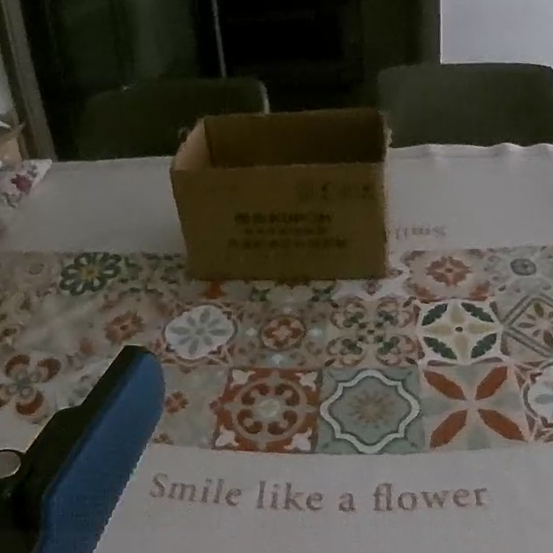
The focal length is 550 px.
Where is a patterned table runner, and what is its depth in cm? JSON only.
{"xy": [445, 353], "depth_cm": 51.2}
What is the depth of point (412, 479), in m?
0.394
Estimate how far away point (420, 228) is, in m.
0.706
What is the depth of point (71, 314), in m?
0.574
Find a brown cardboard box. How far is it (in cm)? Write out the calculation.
Pixel: (278, 193)
Edges: (175, 199), (384, 192)
Size in pixels = √((384 - 175)² + (199 - 192)²) = 209 px
Real size ≈ 22.6 cm
Distance = focal length · real size / size in pixels = 550 · 22.6 / 209 = 59.5 cm
